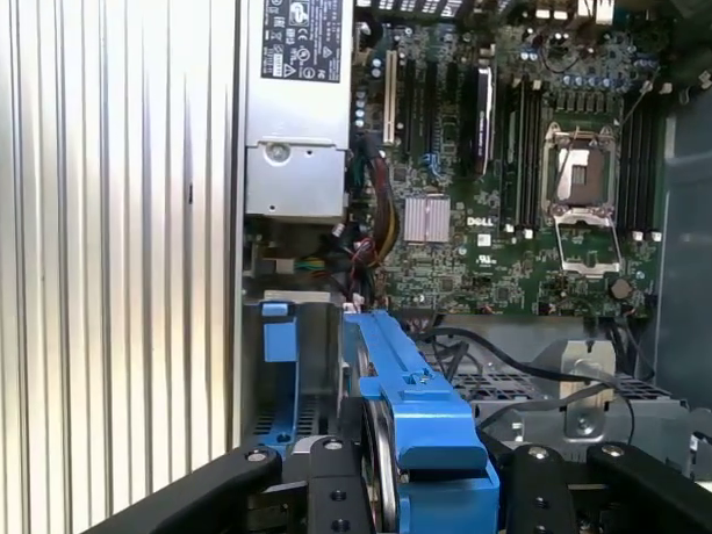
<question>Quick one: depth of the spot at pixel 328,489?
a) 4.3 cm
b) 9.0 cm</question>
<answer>b)</answer>
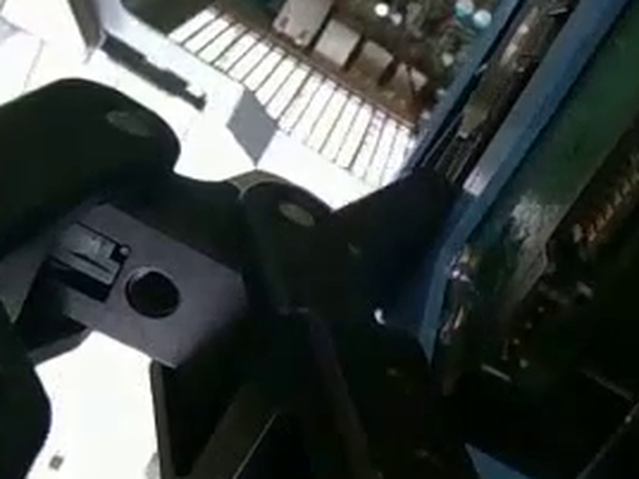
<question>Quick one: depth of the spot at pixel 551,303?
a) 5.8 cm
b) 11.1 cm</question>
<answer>b)</answer>
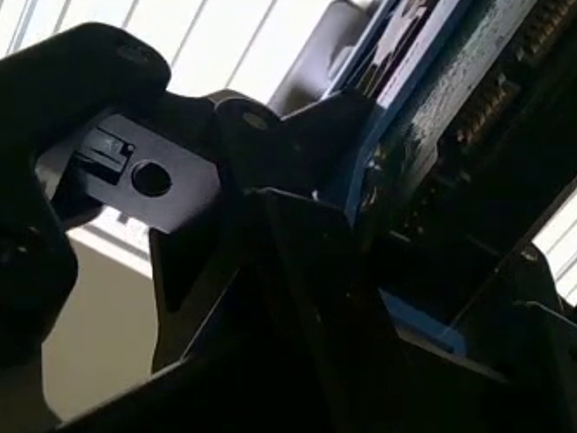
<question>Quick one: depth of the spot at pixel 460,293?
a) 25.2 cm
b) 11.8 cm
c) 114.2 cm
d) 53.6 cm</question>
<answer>b)</answer>
